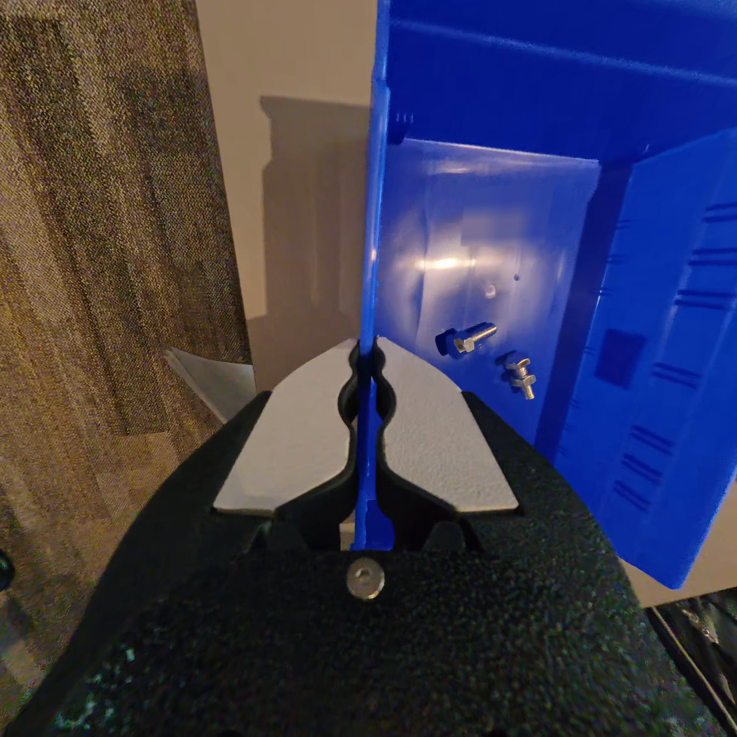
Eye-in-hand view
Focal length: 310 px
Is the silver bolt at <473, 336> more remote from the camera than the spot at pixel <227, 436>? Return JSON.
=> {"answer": true}
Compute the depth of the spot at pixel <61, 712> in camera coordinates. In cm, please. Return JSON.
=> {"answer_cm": 3.8}
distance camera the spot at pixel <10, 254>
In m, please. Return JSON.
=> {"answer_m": 0.781}
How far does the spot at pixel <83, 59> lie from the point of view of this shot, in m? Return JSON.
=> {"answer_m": 0.694}
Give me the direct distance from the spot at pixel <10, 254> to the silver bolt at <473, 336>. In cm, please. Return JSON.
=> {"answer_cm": 115.9}
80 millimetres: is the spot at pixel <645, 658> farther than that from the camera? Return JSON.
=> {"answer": false}
